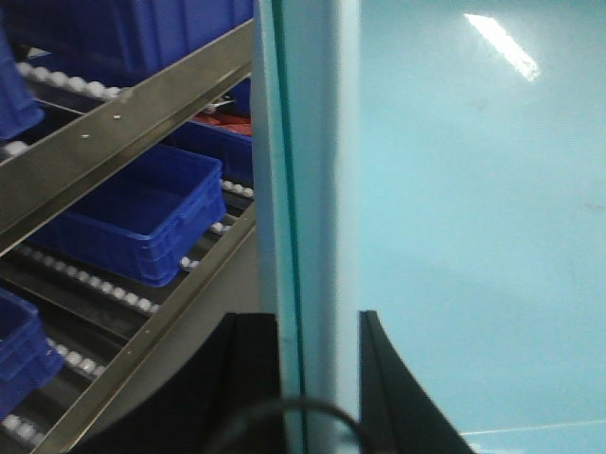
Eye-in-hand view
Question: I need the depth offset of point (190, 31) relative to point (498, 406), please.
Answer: 48.3 centimeters

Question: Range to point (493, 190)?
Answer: 20.7 centimeters

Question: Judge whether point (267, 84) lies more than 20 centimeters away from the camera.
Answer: no

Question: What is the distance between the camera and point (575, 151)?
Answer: 21.3 centimeters

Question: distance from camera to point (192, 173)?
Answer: 115.6 centimeters

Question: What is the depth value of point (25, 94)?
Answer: 48.3 centimeters

